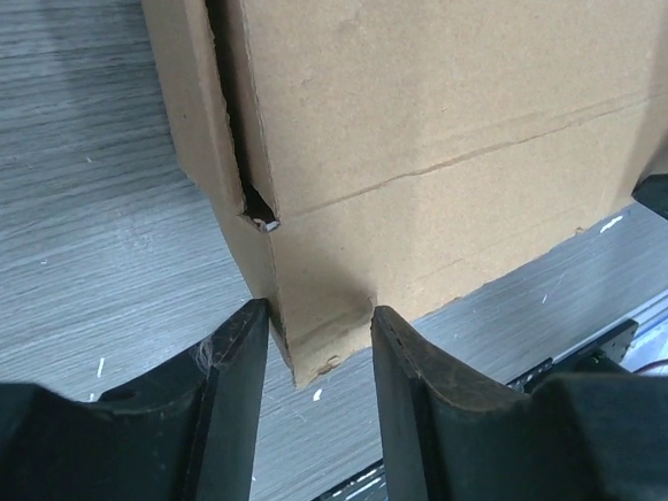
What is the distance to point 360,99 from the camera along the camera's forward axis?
11.4 cm

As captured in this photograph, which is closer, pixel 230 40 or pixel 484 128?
pixel 230 40

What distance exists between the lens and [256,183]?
0.385 ft

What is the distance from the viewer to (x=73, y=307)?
17.6 centimetres

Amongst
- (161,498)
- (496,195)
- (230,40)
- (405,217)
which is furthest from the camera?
(496,195)

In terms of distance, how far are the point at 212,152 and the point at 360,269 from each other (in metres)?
0.06

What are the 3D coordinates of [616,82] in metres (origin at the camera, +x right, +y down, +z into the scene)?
(0.109, -0.065, 0.175)

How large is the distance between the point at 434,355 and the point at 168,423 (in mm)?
59

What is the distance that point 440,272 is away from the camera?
0.539ft

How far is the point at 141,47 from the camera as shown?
0.491 feet

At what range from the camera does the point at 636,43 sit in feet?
0.56

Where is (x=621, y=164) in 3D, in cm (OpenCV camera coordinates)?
(13.1, -3.9, 20.6)

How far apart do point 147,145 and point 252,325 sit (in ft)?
0.29

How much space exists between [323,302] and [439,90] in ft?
0.23

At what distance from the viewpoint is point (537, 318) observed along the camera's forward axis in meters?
0.41

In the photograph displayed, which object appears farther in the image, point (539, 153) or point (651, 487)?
point (539, 153)

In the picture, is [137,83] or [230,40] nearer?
[230,40]

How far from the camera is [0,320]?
16.4 centimetres

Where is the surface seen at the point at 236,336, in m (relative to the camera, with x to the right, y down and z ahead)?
(-0.024, 0.021, 0.108)

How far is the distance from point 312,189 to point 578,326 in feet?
1.50

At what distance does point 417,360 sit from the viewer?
0.307 feet

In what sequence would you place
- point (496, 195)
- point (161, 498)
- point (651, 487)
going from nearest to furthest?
1. point (651, 487)
2. point (161, 498)
3. point (496, 195)

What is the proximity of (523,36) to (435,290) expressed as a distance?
87 millimetres
